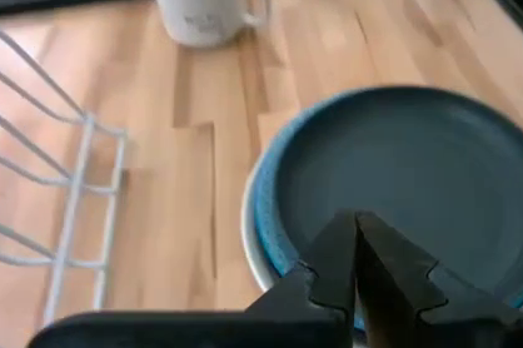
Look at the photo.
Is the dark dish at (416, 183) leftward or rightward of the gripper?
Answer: Right!
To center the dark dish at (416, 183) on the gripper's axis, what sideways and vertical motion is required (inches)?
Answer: It's 2.5 inches right and 2.7 inches down in the gripper's frame.
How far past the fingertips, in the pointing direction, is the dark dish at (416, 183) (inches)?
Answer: I'd say 7.3 inches.
